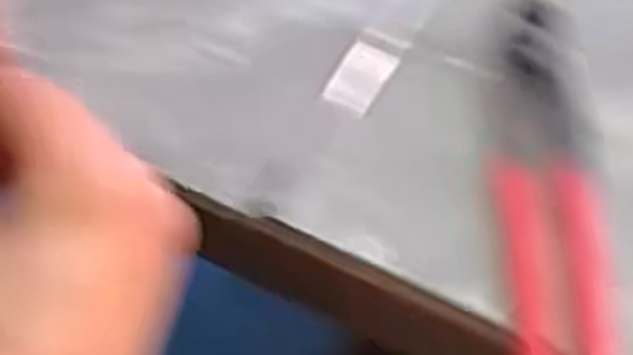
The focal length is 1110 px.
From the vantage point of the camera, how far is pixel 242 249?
18.09 inches

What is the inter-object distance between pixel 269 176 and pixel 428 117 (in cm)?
7.6

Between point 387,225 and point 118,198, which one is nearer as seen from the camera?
point 118,198

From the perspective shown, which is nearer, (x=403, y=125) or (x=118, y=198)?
(x=118, y=198)

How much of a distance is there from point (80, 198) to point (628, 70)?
0.939 feet

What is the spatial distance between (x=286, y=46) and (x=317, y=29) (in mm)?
17

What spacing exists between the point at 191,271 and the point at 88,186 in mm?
776

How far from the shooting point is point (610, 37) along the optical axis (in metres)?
0.500

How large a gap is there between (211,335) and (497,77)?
0.662m

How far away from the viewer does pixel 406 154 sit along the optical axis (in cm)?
46.2

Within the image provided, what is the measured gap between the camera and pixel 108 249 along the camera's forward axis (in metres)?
0.285

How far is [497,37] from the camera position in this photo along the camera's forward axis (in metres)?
0.493

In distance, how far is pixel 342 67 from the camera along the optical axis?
487 millimetres

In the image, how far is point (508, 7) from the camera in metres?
0.499

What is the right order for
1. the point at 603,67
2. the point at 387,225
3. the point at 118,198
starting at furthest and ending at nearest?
1. the point at 603,67
2. the point at 387,225
3. the point at 118,198

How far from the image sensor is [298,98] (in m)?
0.480

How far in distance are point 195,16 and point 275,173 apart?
0.313 feet

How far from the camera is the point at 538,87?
480 mm

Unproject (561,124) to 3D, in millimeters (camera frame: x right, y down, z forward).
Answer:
(104, -23, 470)

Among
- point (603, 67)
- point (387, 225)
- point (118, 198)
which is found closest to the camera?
point (118, 198)

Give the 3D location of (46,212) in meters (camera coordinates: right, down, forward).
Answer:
(-0.069, 0.009, 0.291)

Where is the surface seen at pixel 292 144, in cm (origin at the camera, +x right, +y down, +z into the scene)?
(-1.0, -1.4, 46.3)
